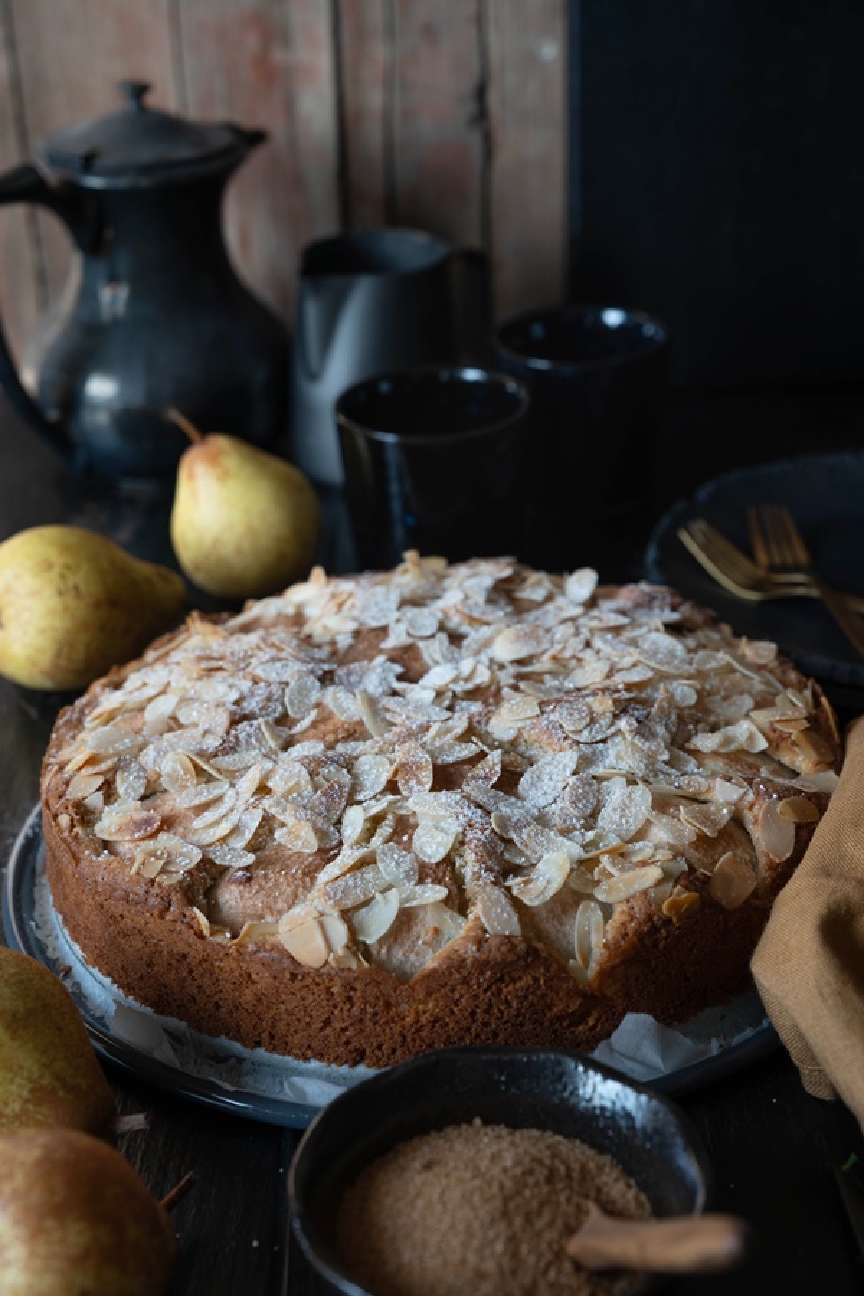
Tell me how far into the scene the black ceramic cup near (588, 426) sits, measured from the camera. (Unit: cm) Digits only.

90.5

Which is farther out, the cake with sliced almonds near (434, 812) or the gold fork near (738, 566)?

gold fork

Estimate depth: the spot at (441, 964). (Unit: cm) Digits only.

61.9

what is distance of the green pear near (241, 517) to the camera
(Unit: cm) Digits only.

85.0

